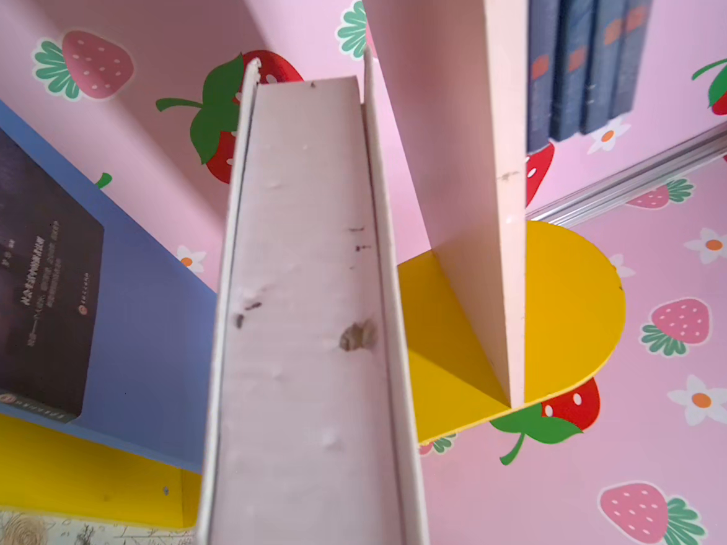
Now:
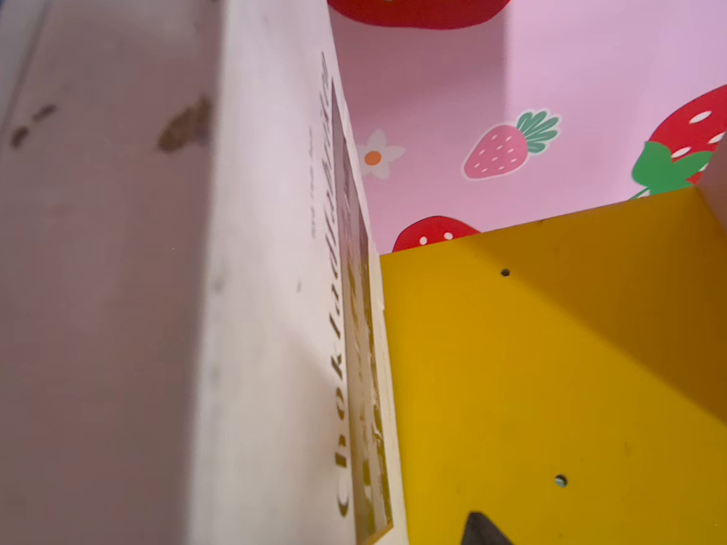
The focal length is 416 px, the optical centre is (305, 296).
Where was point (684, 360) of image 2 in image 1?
[428, 341]
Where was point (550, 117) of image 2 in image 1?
hidden
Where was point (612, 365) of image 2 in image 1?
hidden
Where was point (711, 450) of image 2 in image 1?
[439, 382]
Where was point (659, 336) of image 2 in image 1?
[418, 332]
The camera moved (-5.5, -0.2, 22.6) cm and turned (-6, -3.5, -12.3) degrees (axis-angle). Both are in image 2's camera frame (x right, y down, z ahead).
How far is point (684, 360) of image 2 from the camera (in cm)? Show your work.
In image 1: (428, 341)
Lens distortion: small
Corrected for the turn = (428, 341) rotated by (6, 3.5, 12.3) degrees = (447, 326)
Disparity in x = 447 − 684 = -237 px
Pixels from centre = 447 − 305 = 142 px
Depth = (focal length × move right − pixels from centre × move ahead) ÷ disparity = (416 × (-5.5) − 142 × 22.6) ÷ (-237) = (-2288 − 3209.2) ÷ (-237) = -5497.2 ÷ (-237) = 23.2 cm
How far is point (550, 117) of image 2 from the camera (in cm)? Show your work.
In image 1: hidden, so can't triangulate
Depth by eye ≈ 41.3 cm
